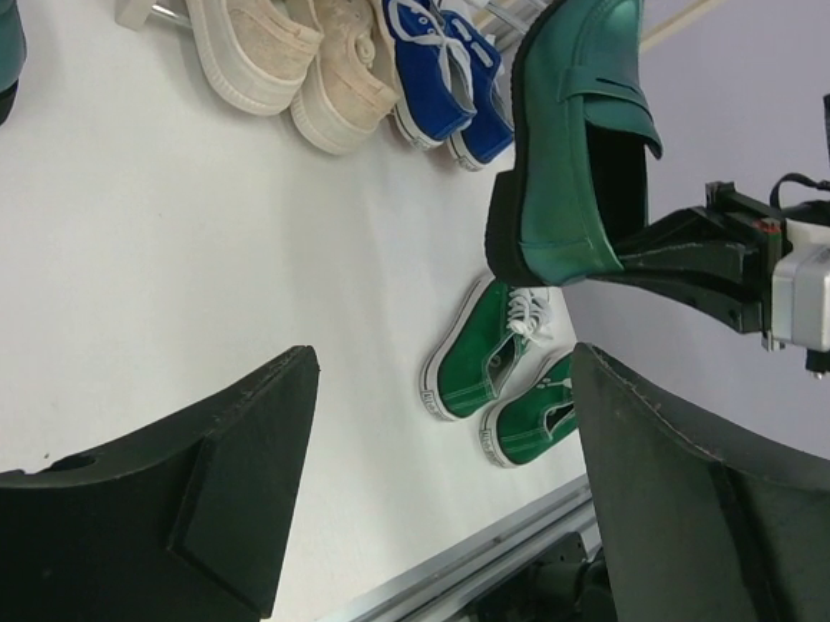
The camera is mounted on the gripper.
<question>Seen from the camera, would moving rightward make the gripper's sideways miss of the sneaker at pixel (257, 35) worse?</question>
<answer>yes</answer>
<question>If the arm reached for the image centre instead of the sneaker, which way would it be off from the sneaker, left or right?</question>
<answer>right</answer>
